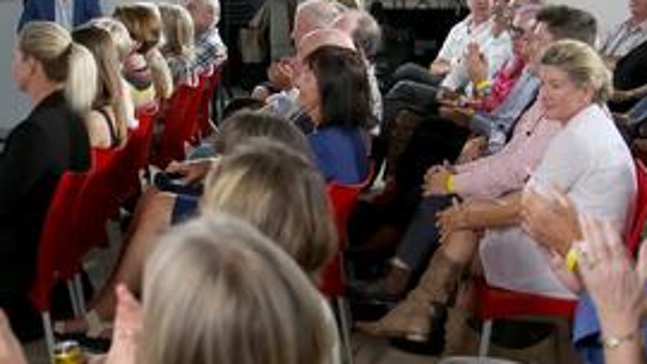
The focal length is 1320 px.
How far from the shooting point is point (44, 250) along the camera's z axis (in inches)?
173

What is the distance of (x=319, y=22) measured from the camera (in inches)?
280

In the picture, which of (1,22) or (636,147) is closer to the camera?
(636,147)

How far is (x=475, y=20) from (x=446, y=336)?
3.91 m

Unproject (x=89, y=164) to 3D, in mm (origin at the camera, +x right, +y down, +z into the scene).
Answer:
(-893, -70, 5001)

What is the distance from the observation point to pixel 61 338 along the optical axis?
514 cm

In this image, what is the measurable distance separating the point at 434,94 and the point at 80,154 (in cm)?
329

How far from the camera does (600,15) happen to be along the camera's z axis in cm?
1033

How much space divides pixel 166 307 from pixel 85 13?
8037mm

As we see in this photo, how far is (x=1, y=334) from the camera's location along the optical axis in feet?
6.58

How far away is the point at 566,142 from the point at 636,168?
255 millimetres

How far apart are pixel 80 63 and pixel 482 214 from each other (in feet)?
5.30

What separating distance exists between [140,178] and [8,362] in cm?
452

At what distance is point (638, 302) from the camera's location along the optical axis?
2580mm

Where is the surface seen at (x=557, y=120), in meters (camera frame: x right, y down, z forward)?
(0.79, -0.21, 4.64)

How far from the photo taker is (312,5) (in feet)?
23.7

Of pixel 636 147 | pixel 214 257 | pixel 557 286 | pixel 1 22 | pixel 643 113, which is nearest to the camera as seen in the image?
pixel 214 257

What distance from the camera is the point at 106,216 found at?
17.2ft

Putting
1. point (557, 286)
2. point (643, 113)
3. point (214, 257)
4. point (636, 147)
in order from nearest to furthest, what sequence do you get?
point (214, 257), point (557, 286), point (636, 147), point (643, 113)

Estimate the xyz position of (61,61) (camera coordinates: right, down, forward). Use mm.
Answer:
(-986, -458, 4907)

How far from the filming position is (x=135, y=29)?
23.7 feet

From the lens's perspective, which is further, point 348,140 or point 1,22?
point 1,22
